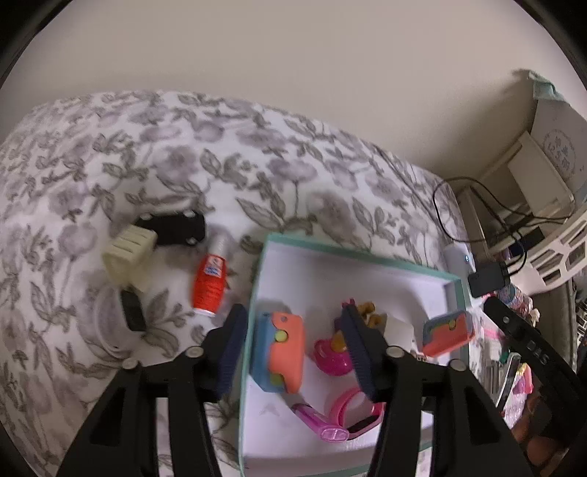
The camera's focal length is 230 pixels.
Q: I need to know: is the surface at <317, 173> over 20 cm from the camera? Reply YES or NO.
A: YES
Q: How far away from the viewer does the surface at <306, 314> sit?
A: 21.4 cm
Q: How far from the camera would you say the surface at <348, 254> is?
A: 23.4 cm
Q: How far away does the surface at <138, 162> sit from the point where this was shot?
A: 22.9 cm
